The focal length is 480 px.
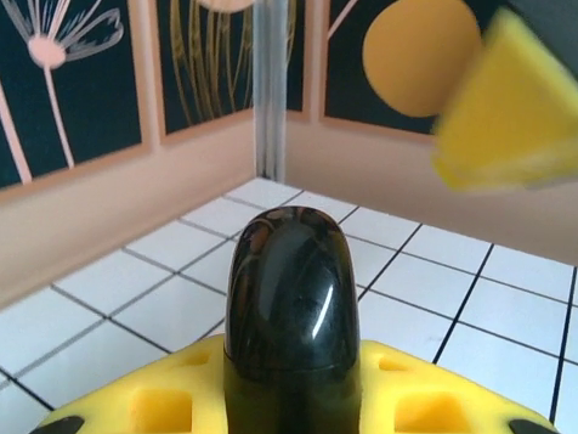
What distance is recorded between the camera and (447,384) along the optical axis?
0.07m

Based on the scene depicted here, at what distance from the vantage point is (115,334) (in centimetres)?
47.5

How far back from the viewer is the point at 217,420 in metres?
0.07

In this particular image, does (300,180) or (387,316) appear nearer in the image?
(387,316)

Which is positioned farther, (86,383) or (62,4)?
(62,4)

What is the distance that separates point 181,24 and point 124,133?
0.17 metres

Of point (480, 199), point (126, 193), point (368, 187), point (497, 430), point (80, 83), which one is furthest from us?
point (368, 187)

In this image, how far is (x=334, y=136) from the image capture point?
81.2 cm

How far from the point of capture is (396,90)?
725 millimetres

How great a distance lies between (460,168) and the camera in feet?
0.41

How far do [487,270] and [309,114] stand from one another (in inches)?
15.56

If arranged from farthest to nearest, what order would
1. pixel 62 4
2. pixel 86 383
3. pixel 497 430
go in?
pixel 62 4 > pixel 86 383 > pixel 497 430

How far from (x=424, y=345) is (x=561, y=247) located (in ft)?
1.09

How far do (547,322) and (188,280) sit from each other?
391 millimetres

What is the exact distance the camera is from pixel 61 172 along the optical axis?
55.6cm

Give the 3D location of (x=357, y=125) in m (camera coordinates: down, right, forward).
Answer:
(-0.150, 0.113, 0.782)

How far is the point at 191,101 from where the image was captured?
70.3 cm

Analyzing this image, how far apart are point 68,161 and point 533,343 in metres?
0.54

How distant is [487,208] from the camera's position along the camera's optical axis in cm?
70.9

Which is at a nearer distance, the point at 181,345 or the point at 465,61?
the point at 181,345

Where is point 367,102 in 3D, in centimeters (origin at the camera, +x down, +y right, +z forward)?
(-18.3, 12.5, 75.9)

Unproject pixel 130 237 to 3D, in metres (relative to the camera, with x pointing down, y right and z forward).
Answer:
(0.028, -0.218, 0.665)

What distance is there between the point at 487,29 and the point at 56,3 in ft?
1.74
